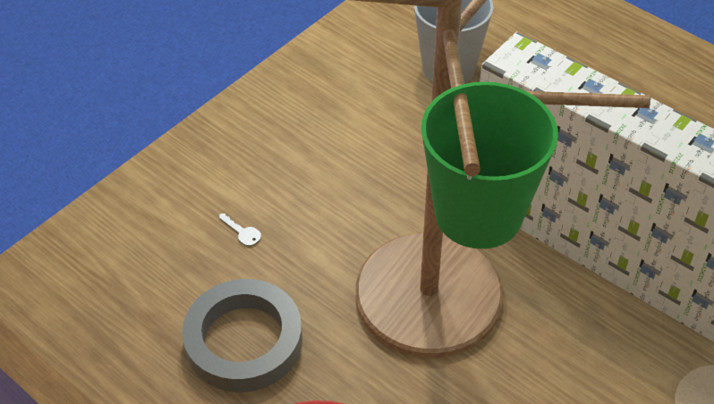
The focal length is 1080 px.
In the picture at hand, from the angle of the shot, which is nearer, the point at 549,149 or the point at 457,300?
the point at 549,149

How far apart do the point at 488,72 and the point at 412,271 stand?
21.2 cm

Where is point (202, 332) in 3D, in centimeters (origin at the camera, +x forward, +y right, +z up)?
(102.2, -14.6, -12.3)

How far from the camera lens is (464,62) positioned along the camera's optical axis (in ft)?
4.01

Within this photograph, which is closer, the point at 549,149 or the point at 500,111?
the point at 549,149

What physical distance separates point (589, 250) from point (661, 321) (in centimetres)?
9.6

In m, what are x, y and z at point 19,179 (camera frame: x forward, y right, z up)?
(2.085, -0.654, 0.044)

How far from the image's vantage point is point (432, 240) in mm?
982

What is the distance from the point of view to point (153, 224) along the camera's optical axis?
3.697ft

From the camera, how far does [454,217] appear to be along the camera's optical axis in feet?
2.31

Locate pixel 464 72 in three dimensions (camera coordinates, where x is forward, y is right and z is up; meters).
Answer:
(1.239, 0.124, 0.148)

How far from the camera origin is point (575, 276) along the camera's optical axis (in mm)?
1079

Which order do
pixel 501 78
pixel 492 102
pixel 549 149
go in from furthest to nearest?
pixel 501 78 → pixel 492 102 → pixel 549 149

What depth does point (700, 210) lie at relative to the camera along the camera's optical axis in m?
0.93

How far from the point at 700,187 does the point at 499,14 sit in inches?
19.27

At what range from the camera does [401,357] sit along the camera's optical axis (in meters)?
1.02

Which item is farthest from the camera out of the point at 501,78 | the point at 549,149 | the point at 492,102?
the point at 501,78

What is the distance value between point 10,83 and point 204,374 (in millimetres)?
1451

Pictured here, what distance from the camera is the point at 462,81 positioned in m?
0.72

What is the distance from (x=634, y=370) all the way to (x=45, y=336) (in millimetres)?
562

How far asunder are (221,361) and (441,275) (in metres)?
0.23

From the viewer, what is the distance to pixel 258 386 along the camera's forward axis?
995 mm
